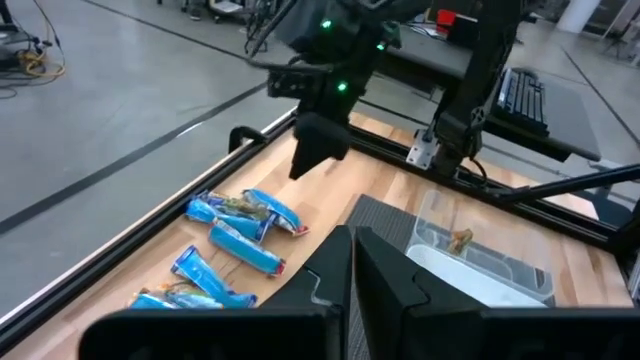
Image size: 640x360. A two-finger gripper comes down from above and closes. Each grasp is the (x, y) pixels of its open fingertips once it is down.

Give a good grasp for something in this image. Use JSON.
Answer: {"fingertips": [[447, 238], [472, 245]]}

